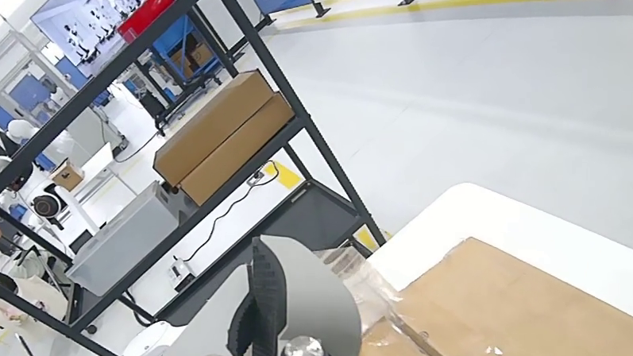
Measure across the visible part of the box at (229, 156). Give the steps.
Real span ≈ 29.2 cm
Edge pixels: (188, 196), (287, 103)
Span in the image = √((287 - 188)² + (196 - 103)²) = 136 px
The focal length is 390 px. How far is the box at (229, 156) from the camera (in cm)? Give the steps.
Depth = focal length × real span / span in the image = 390 × 29.2 / 136 = 83.7 cm
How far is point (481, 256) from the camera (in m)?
0.37
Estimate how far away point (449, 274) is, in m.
0.37
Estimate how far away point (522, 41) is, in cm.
151.6
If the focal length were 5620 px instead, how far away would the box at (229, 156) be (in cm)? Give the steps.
Depth = focal length × real span / span in the image = 5620 × 29.2 / 136 = 1206.6 cm
